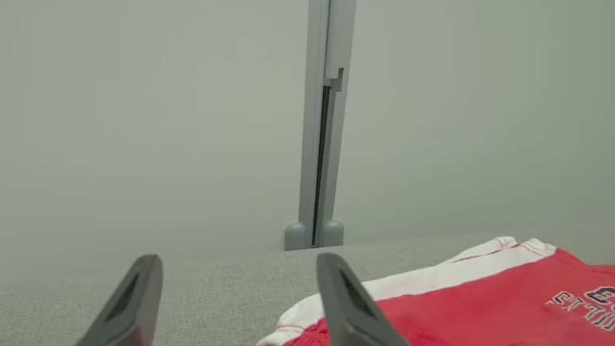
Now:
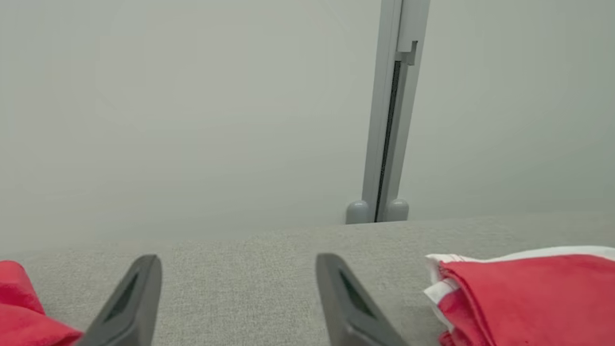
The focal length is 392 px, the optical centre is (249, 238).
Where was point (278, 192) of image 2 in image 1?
[215, 216]
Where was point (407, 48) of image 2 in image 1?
[334, 75]
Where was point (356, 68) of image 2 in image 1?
[286, 94]
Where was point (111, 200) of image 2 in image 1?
[36, 230]
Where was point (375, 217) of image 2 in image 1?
[313, 239]
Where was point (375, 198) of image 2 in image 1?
[312, 220]
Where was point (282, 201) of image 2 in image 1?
[219, 226]
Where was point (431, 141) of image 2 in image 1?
[362, 164]
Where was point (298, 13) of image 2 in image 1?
[226, 39]
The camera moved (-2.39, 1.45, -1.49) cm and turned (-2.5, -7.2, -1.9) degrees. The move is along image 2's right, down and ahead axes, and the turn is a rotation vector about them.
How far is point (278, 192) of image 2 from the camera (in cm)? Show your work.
In image 1: (215, 216)
Lens distortion: small
Without the rotation = (215, 216) rotated by (2.5, 7.2, 1.9) degrees = (265, 199)
Parallax in x = 265 - 278 = -13 px
Pixels from centre = 265 - 249 = 16 px
Depth = (focal length · move right - pixels from centre · move ahead) / parallax = (392 · (-2.39) - 16 · (-1.49)) / (-13) = (-936.88 - (-23.84)) / (-13) = -913.04 / (-13) = 70.2 cm
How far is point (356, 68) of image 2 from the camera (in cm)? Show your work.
In image 1: (286, 94)
Lens distortion: small
Without the rotation = (286, 94) rotated by (2.5, 7.2, 1.9) degrees = (343, 73)
Parallax in x = 343 - 356 = -13 px
Pixels from centre = 343 - 249 = 94 px
Depth = (focal length · move right - pixels from centre · move ahead) / parallax = (392 · (-2.39) - 94 · (-1.49)) / (-13) = (-936.88 - (-140.06)) / (-13) = -796.82 / (-13) = 61.3 cm
